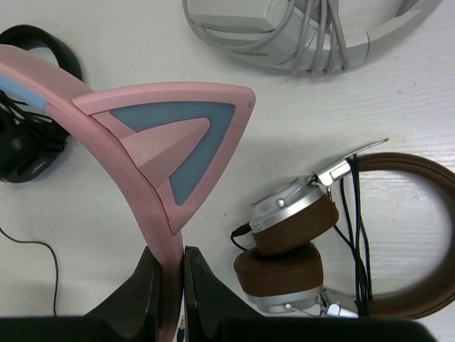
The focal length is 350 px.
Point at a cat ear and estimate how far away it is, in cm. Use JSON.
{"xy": [179, 130], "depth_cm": 10.6}
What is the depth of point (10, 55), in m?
0.10
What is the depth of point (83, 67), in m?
0.42
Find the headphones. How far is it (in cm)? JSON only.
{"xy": [282, 26], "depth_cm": 25.1}
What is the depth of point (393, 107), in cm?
30.1
